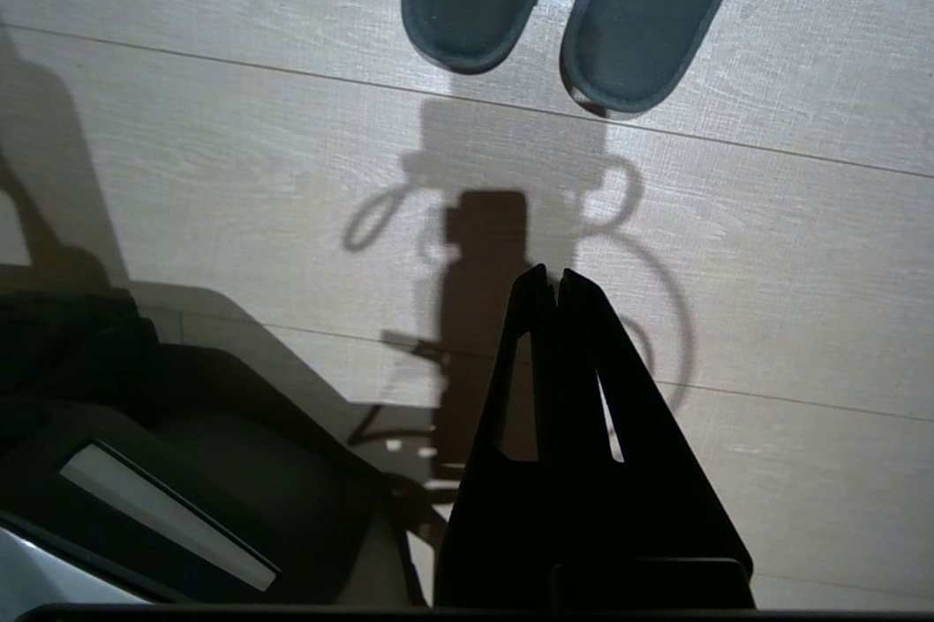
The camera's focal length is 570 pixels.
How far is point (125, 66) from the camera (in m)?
0.388
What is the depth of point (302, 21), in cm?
37.5
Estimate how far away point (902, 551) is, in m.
0.541
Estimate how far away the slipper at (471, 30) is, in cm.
36.4
